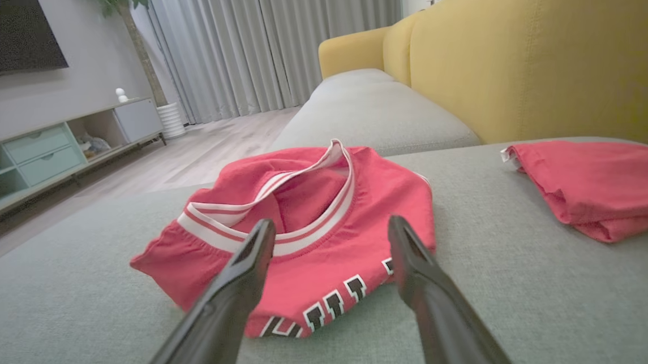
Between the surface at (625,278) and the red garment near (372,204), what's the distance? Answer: 19.4cm.
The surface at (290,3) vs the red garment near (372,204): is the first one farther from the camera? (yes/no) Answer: Yes.
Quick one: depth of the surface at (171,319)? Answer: 23.0cm.
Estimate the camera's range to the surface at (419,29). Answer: 131.1cm.
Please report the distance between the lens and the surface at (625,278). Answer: 18.4cm.
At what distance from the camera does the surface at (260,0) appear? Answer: 341.9cm.
